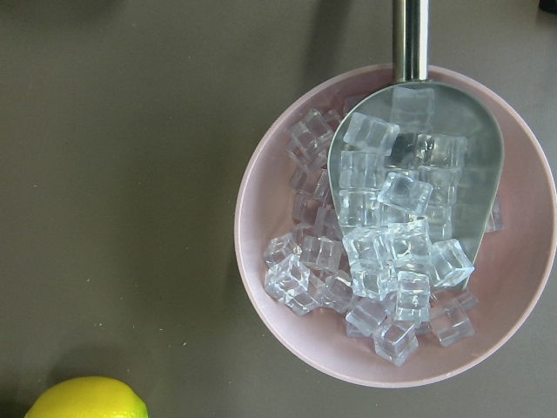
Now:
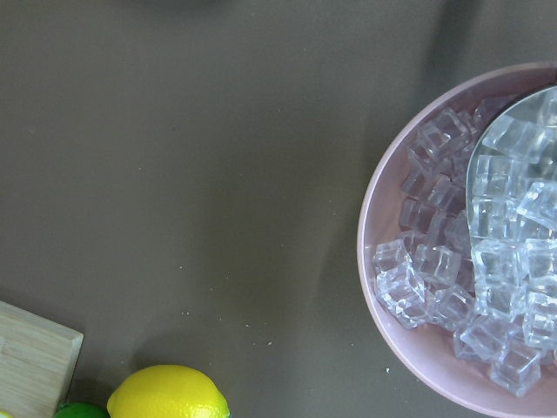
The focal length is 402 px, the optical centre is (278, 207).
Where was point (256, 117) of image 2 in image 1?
[148, 125]
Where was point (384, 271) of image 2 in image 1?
[276, 264]
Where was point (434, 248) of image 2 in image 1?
[319, 238]
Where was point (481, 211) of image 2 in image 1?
[347, 202]
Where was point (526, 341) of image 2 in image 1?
[397, 316]
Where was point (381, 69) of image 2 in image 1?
[264, 72]
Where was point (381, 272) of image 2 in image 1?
[273, 265]
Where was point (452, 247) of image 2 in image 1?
[335, 236]
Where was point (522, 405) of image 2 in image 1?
[403, 373]
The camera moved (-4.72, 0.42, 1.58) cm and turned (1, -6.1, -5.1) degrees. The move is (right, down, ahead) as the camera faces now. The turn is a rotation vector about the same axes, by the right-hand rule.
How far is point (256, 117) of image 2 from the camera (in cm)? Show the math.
Same point in image 1: (148, 125)
Lens distortion: small
Corrected for the turn = (148, 125) rotated by (-1, 6.1, 5.1) degrees = (201, 125)
Shift in x = 201 - 256 = -55 px
Pixels from centre = 201 - 278 = -77 px
Depth = (focal length * move right - pixels from centre * move ahead) / shift = (402 * (-4.72) - (-77) * 1.58) / (-55) = (-1897.44 - (-121.66)) / (-55) = -1775.78 / (-55) = 32.3 cm
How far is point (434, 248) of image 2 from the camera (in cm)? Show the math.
Same point in image 1: (319, 238)
Lens distortion: small
Corrected for the turn = (319, 238) rotated by (-1, 6.1, 5.1) degrees = (360, 251)
Shift in x = 360 - 434 = -74 px
Pixels from centre = 360 - 278 = 82 px
Depth = (focal length * move right - pixels from centre * move ahead) / shift = (402 * (-4.72) - 82 * 1.58) / (-74) = (-1897.44 - 129.56) / (-74) = -2027 / (-74) = 27.4 cm
